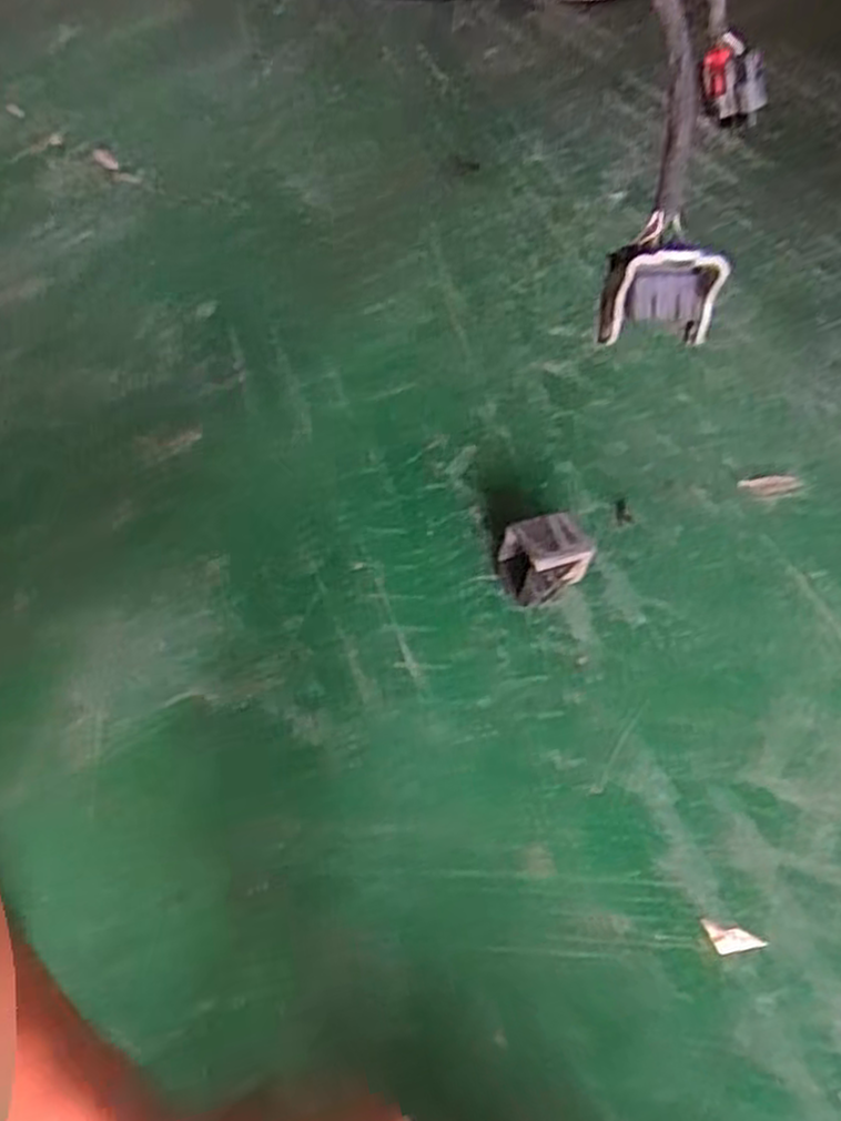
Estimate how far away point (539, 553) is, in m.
0.533
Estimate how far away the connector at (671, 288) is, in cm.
38.3
